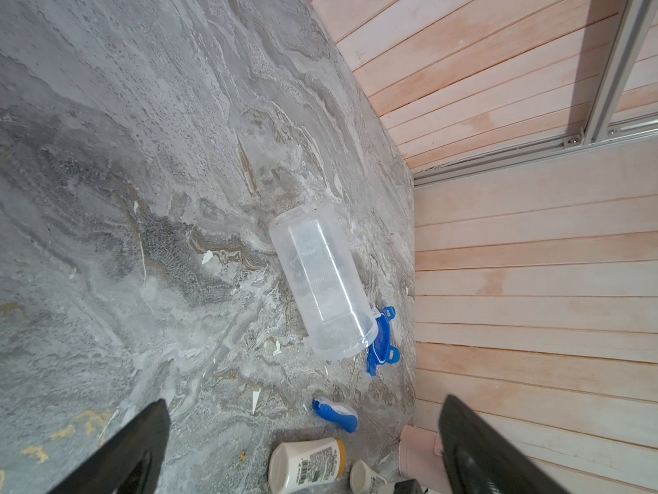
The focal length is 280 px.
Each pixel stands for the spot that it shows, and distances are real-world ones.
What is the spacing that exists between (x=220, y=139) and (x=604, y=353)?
2.623 feet

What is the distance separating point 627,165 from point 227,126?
83.0cm

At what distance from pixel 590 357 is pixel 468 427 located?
0.745 meters

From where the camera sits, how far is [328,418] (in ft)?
1.082

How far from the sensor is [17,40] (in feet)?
0.433

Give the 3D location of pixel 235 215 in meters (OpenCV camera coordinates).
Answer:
(-0.087, -0.027, 0.247)

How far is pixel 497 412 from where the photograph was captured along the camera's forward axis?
2.190 feet

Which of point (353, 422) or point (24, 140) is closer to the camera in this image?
point (24, 140)

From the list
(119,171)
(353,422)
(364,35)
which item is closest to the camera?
(119,171)

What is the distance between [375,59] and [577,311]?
2.099ft

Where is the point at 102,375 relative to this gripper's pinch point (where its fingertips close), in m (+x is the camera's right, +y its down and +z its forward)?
(-0.125, 0.019, 0.056)

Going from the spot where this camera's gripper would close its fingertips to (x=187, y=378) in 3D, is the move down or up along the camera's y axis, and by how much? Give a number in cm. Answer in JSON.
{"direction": "down", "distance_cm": 3.9}

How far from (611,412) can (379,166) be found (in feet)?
2.081

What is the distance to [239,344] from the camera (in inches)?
9.34

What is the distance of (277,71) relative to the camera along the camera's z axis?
318 millimetres

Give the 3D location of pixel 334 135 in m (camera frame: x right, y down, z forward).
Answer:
(0.006, -0.158, 0.425)

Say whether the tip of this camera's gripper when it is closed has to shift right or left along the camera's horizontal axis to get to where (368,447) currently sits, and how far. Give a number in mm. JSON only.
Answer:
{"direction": "right", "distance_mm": 69}

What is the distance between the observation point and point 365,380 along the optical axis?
17.51 inches

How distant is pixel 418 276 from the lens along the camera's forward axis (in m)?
0.819

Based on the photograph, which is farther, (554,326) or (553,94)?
(554,326)

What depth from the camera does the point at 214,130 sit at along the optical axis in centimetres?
23.5

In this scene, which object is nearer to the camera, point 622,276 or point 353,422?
point 353,422

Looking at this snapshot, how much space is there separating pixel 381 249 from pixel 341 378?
249 mm

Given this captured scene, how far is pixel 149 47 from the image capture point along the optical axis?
0.632 ft

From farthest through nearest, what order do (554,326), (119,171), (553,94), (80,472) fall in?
1. (554,326)
2. (553,94)
3. (119,171)
4. (80,472)

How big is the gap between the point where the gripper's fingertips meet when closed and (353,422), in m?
0.317

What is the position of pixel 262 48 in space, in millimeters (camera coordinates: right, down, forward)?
(-74, -202, 299)
